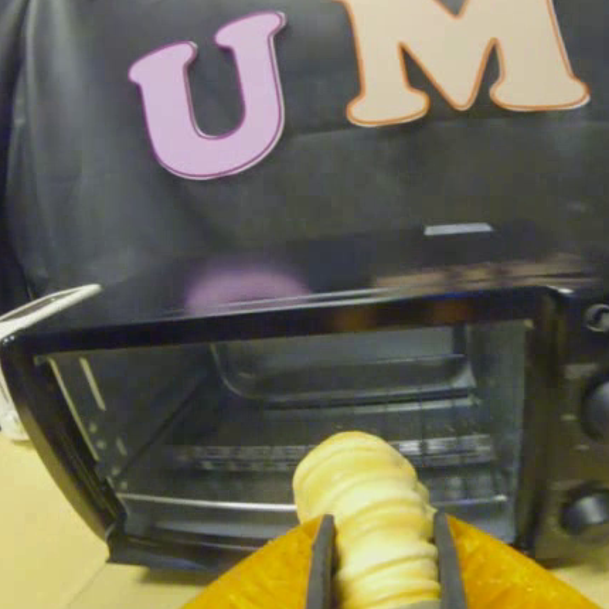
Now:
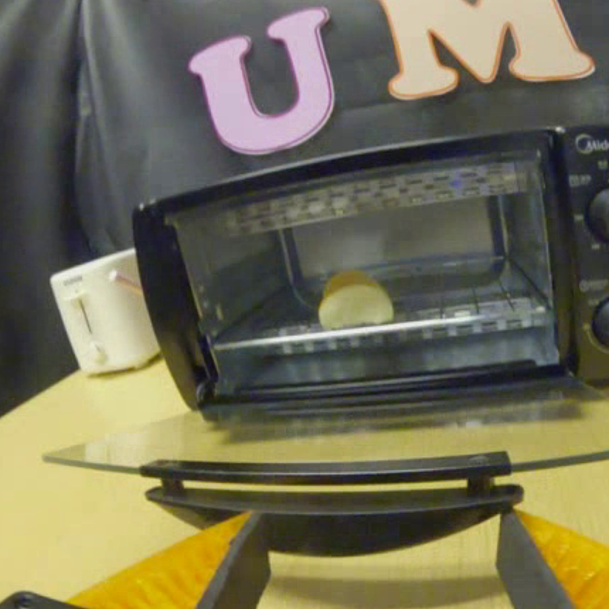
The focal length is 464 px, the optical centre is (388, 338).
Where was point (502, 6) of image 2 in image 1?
[489, 19]
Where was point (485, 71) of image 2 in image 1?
[461, 96]
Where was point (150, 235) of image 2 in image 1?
[26, 380]
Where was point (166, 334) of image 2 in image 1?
[64, 474]
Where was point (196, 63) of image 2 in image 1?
[136, 70]
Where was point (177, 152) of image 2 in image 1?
[112, 171]
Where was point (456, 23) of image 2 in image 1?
[433, 37]
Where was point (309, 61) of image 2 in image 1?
[259, 75]
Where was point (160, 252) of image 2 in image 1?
[41, 400]
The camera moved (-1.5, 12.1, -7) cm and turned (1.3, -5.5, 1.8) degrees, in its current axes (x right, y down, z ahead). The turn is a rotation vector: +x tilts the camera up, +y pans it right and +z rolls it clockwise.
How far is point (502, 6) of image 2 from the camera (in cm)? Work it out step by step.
Match in image 1: (489, 19)
Lens distortion: too large to triangulate
Depth ≈ 55.3 cm
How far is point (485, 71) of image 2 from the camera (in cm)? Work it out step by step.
Match in image 1: (461, 96)
Lens distortion: too large to triangulate
Depth ≈ 61.7 cm
